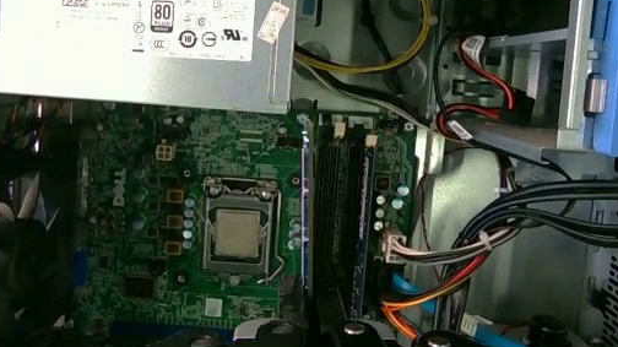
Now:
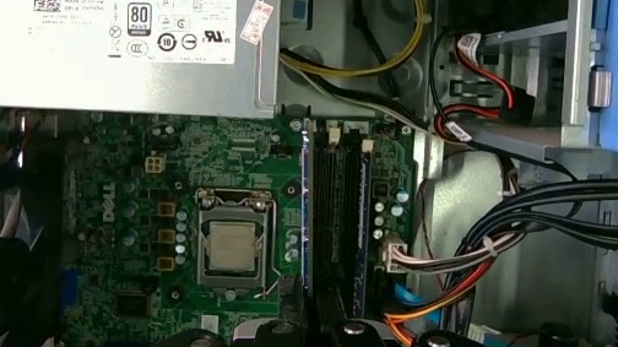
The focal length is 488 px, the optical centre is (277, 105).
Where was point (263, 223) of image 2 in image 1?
[267, 212]
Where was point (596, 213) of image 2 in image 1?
[589, 212]
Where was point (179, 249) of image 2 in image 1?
[186, 234]
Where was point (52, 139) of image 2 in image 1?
[67, 125]
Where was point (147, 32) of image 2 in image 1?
[169, 29]
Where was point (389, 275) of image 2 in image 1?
[388, 265]
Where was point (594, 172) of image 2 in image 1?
[588, 172]
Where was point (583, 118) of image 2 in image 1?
[578, 122]
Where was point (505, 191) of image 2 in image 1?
[502, 188]
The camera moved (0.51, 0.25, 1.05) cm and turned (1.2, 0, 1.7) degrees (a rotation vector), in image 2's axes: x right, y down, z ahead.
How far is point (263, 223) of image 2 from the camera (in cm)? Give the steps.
Match in image 1: (267, 212)
Lens distortion: small
Corrected for the turn = (267, 212) rotated by (-1.2, 0, -1.7) degrees = (270, 223)
Shift in x = 270 - 263 = 7 px, too small to triangulate
Estimated depth ≈ 32.1 cm
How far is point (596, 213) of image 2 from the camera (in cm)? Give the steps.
Match in image 1: (589, 212)
Lens distortion: small
Corrected for the turn = (589, 212) rotated by (-1.2, 0, -1.7) degrees = (594, 213)
Shift in x = 594 - 596 = -2 px, too small to triangulate
Estimated depth ≈ 33.9 cm
